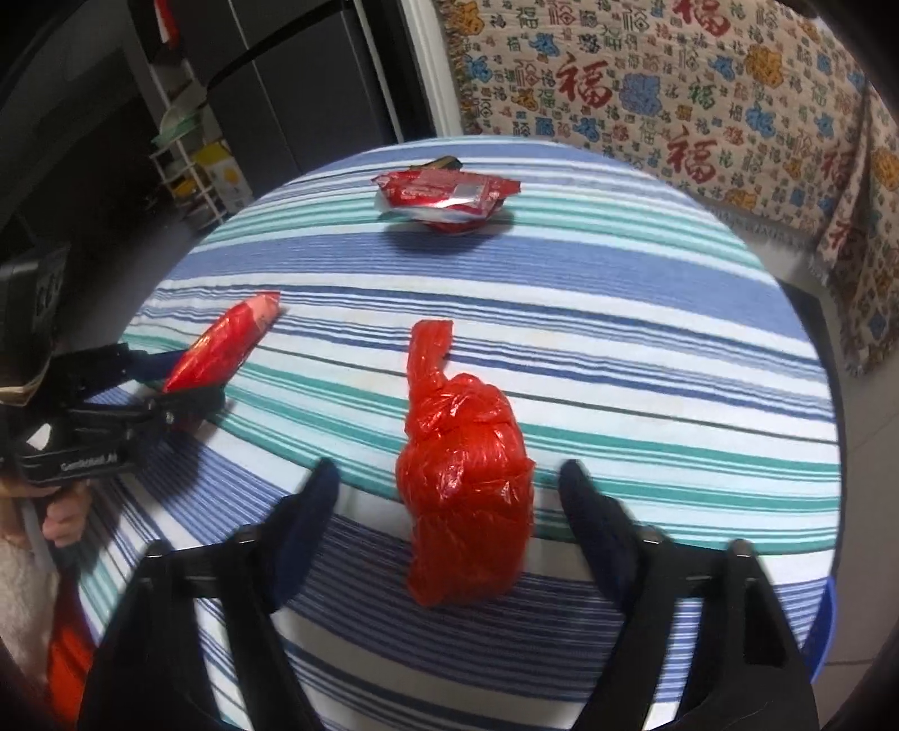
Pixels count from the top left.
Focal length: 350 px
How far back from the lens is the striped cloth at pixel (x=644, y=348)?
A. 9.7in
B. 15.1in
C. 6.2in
C.
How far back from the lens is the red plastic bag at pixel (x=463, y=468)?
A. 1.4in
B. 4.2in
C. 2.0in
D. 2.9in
B.
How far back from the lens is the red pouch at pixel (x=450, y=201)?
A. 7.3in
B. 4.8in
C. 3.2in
A.
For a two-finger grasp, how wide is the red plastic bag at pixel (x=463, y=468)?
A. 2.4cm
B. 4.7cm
B.
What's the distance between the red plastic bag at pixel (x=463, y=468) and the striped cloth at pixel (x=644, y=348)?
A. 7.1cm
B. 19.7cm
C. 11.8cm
C.
